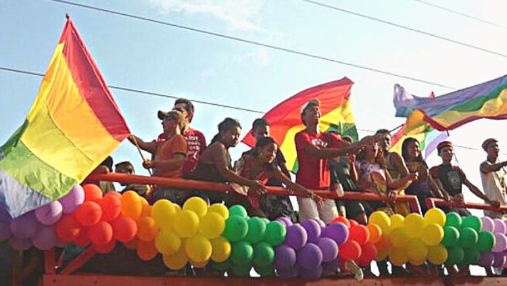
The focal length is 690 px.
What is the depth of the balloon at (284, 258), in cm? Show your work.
Opposite edges: (284, 244), (284, 269)
Actual size ≈ 22.3 cm
Apparent size = 269 − 244 = 25 px
Depth = focal length × actual size / apparent size = 690 × 22.3 / 25 = 615.5 cm
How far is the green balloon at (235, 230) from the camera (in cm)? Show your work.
Opposite edges: (235, 215), (235, 242)
Actual size ≈ 22.7 cm
Apparent size = 242 − 215 = 27 px
Depth = focal length × actual size / apparent size = 690 × 22.7 / 27 = 580.1 cm
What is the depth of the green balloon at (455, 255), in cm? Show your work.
Opposite edges: (455, 245), (455, 265)
Actual size ≈ 20.1 cm
Apparent size = 265 − 245 = 20 px
Depth = focal length × actual size / apparent size = 690 × 20.1 / 20 = 693.5 cm
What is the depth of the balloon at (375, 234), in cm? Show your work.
Opposite edges: (374, 223), (374, 243)
Actual size ≈ 19.5 cm
Apparent size = 243 − 223 = 20 px
Depth = focal length × actual size / apparent size = 690 × 19.5 / 20 = 672.8 cm
